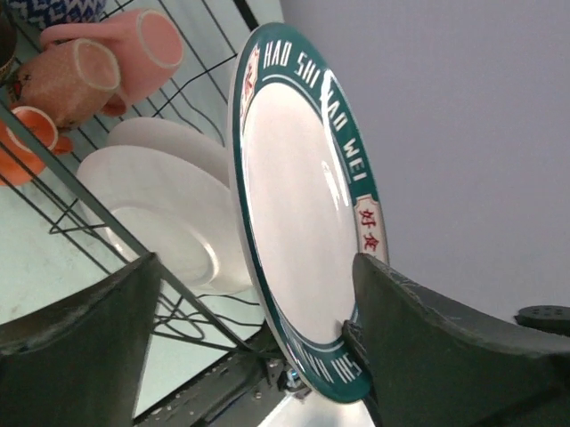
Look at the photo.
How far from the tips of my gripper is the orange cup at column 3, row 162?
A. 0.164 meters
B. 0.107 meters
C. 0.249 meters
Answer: C
